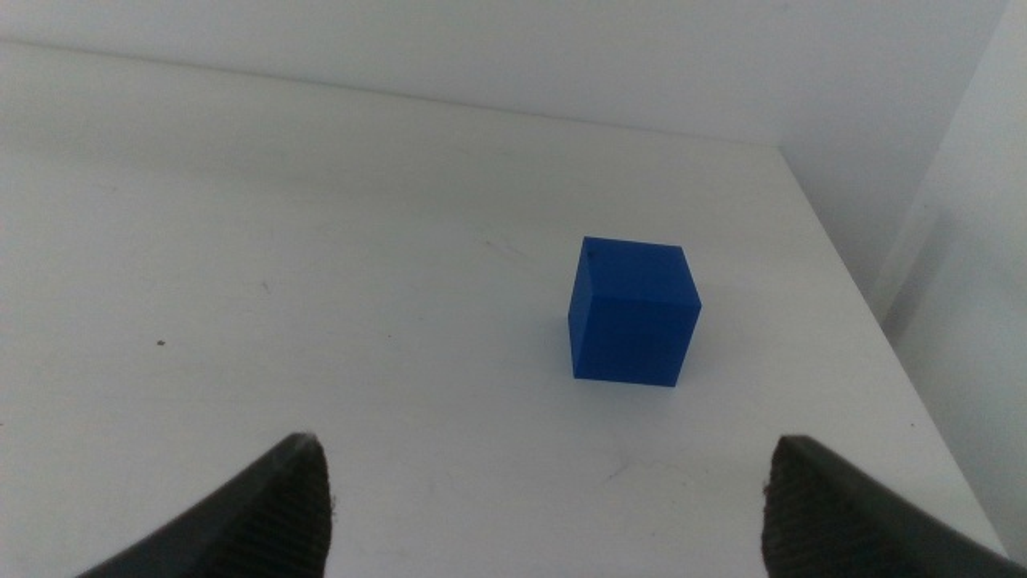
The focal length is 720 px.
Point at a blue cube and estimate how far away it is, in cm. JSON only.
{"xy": [636, 305], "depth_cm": 33.0}
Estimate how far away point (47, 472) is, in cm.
27.7
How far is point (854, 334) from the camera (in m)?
0.423
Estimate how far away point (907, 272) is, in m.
0.645
